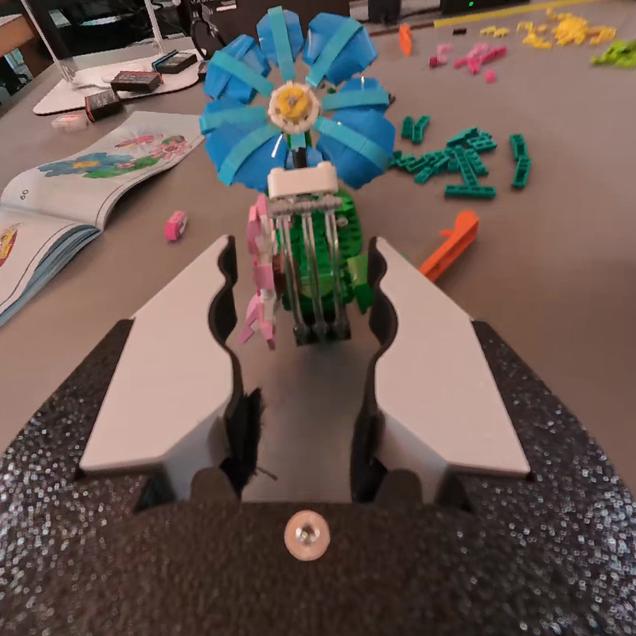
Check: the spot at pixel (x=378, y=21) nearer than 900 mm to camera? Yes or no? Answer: Yes
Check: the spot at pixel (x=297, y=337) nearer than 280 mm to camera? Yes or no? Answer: Yes
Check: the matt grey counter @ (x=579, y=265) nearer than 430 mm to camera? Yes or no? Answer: Yes
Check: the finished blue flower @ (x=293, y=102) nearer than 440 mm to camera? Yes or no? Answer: Yes
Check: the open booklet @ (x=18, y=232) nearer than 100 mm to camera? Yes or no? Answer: No
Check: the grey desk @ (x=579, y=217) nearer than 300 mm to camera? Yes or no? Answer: Yes
